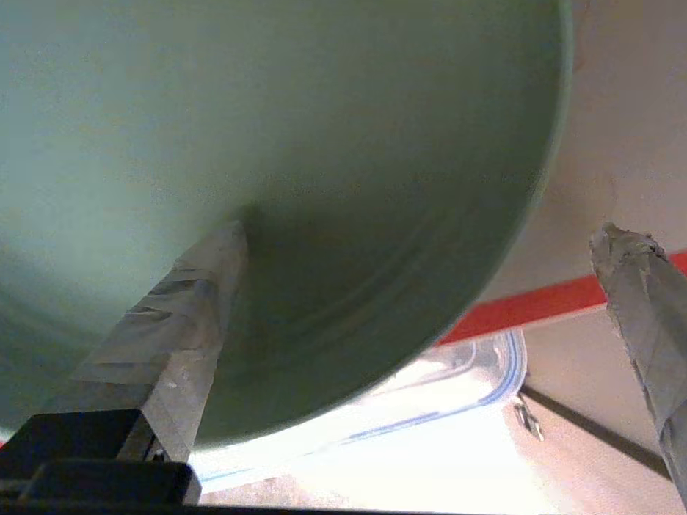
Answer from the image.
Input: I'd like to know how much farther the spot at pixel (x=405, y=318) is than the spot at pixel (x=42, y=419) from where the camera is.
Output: about 4.5 centimetres
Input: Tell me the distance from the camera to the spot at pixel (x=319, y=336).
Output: about 12.9 centimetres
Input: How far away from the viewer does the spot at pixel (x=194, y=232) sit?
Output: about 14.3 centimetres
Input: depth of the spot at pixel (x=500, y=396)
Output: about 31.9 centimetres
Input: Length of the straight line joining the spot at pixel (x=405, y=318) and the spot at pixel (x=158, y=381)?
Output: about 6.0 centimetres
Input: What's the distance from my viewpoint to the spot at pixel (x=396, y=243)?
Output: about 13.5 centimetres
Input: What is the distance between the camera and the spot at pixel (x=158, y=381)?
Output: about 7.8 centimetres
